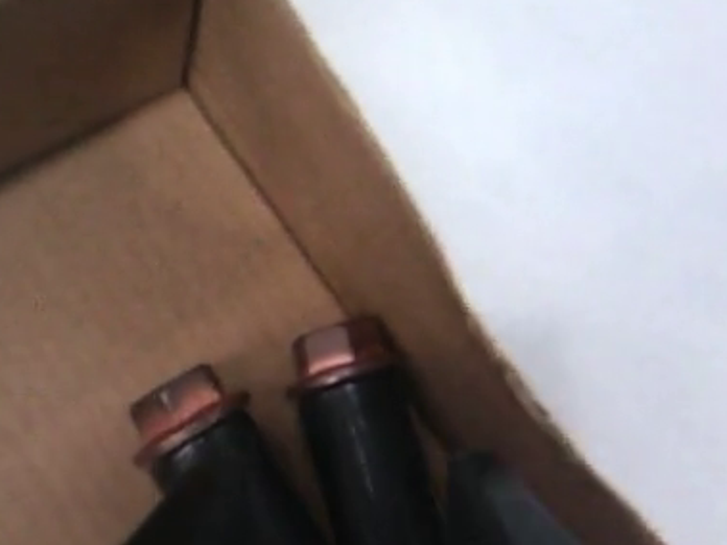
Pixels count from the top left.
Q: Estimate the distance from the camera to the box wall at (x=304, y=177). A rough figure will do. Spell it out.
A: fifteen centimetres
Q: What's the camera's distance to the surface at (x=62, y=532)? A rough figure will do. Spell it out.
A: fifteen centimetres
Q: How much more distant than the surface at (x=407, y=421) is the surface at (x=622, y=302)? A rough figure will do. Spell it out.
A: four centimetres
Q: Tell me which of the surface at (x=538, y=45) and the surface at (x=445, y=369) is more distant from the lens.
A: the surface at (x=538, y=45)
Q: quick q: the surface at (x=127, y=390) under 11 centimetres from the cam? True or false?
A: false
Q: Estimate how far from the lens the surface at (x=348, y=129) is. A rough figure will do. Spell it out.
A: thirteen centimetres
Q: From the box wall at (x=304, y=177), how far is the surface at (x=62, y=532)? A rough figure will do. Spell it out.
A: seven centimetres
